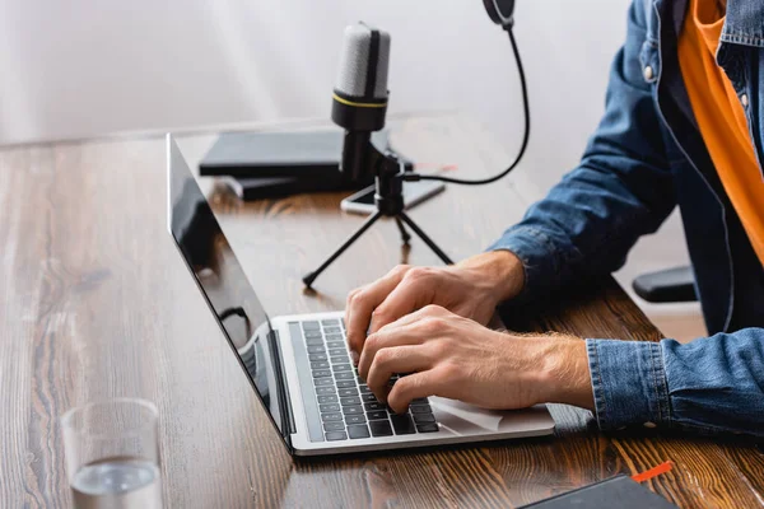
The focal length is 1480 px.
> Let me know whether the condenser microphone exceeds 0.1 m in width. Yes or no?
no
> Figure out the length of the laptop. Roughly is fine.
0.3 m
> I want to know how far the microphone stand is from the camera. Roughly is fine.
1.5 m
